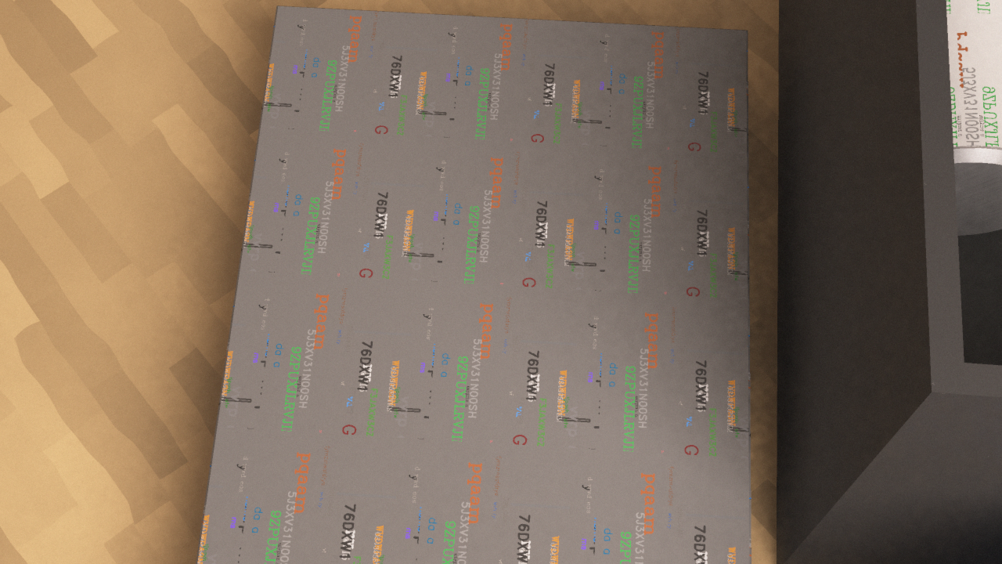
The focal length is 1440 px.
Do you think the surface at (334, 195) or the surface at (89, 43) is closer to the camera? the surface at (334, 195)
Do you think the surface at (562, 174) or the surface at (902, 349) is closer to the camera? the surface at (902, 349)
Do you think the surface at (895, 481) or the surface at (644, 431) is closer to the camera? the surface at (895, 481)
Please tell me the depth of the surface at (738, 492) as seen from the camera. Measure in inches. 20.3 inches
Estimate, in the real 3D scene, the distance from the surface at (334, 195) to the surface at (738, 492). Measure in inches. 7.6 inches
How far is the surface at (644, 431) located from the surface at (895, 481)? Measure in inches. 4.5 inches
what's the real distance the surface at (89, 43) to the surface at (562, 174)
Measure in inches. 9.4 inches
